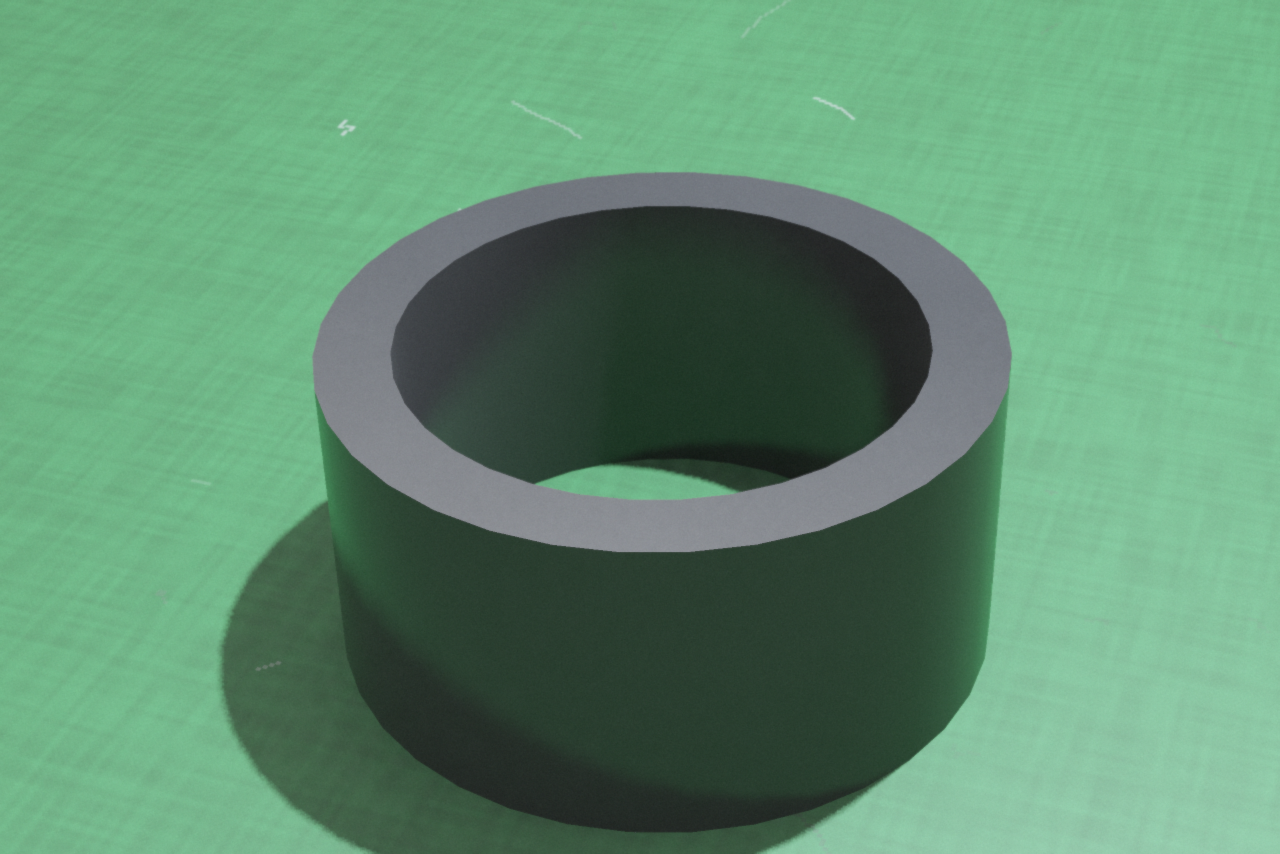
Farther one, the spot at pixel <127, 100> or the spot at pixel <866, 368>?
The spot at pixel <127, 100>
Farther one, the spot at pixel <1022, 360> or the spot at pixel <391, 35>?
The spot at pixel <391, 35>
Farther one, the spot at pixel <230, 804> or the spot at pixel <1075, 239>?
The spot at pixel <1075, 239>
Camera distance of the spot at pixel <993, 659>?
Approx. 34.1 cm
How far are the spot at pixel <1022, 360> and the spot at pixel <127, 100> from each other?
Approx. 20.7 cm
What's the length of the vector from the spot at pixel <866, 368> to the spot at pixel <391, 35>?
Approx. 20.5 cm
